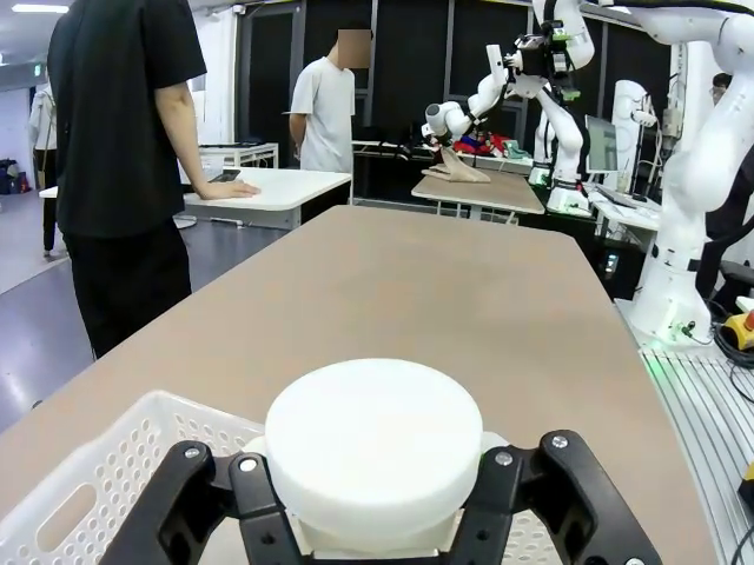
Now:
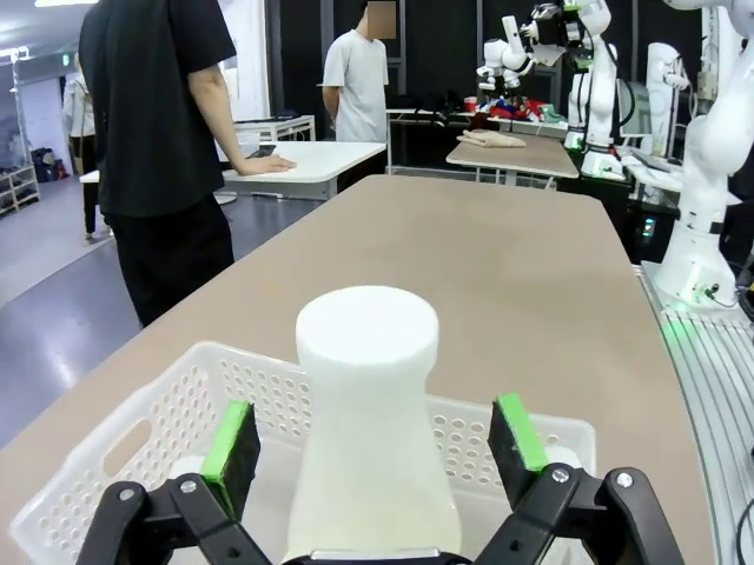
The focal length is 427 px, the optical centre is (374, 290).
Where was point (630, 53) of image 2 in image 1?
[597, 90]
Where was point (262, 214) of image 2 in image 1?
[220, 241]
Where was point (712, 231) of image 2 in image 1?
[689, 268]
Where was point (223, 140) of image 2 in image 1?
[186, 161]
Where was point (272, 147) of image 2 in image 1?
[236, 172]
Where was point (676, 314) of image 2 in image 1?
[653, 353]
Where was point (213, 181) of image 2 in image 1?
[174, 204]
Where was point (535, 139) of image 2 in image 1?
[498, 174]
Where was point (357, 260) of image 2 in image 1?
[325, 296]
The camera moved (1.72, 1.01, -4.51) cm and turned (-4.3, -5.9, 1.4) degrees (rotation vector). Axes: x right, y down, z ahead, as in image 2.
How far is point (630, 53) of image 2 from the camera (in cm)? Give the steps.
Match in image 1: (597, 90)
Lens distortion: too large to triangulate
Estimated depth ~ 342.5 cm
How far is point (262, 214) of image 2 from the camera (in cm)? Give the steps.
Match in image 1: (220, 241)
Lens distortion: too large to triangulate
Estimated depth ~ 357.8 cm
